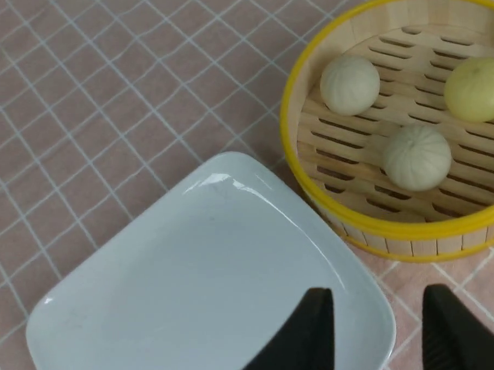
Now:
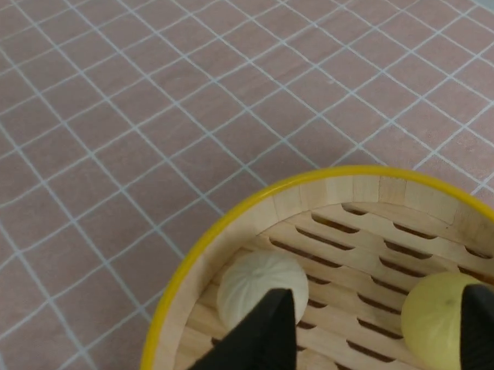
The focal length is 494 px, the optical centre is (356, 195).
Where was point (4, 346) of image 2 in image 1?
[188, 138]
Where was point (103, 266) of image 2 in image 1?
[240, 88]
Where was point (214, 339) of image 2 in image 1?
[319, 118]
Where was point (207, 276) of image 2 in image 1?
[311, 78]
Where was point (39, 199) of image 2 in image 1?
[189, 50]
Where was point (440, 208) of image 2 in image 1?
[474, 19]
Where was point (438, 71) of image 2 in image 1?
out of view
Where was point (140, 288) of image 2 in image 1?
[266, 100]
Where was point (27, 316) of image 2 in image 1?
[196, 121]
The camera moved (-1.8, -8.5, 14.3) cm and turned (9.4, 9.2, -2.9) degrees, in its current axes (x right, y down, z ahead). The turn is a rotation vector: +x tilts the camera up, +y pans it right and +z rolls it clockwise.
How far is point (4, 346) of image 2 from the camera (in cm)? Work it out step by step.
Same point in image 1: (188, 138)
Lens distortion: small
Corrected for the turn = (188, 138) rotated by (-9.4, -9.2, 2.9) degrees = (96, 207)
Disparity in y = 207 - 346 = -139 px
Pixels from centre = 207 - 195 = 12 px
Depth = (focal length * move down - pixels from centre * move ahead) / disparity = (494 * (-8.5) - 12 * 14.3) / (-139) = (-4199 - 171.6) / (-139) = -4370.6 / (-139) = 31.4 cm
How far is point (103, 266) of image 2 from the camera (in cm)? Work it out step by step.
Same point in image 1: (240, 88)
Lens distortion: small
Corrected for the turn = (240, 88) rotated by (-9.4, -9.2, 2.9) degrees = (160, 160)
Disparity in y = 160 - 266 = -106 px
Pixels from centre = 160 - 195 = -35 px
Depth = (focal length * move down - pixels from centre * move ahead) / disparity = (494 * (-8.5) - (-35) * 14.3) / (-106) = (-4199 - (-500.5)) / (-106) = -3698.5 / (-106) = 34.9 cm
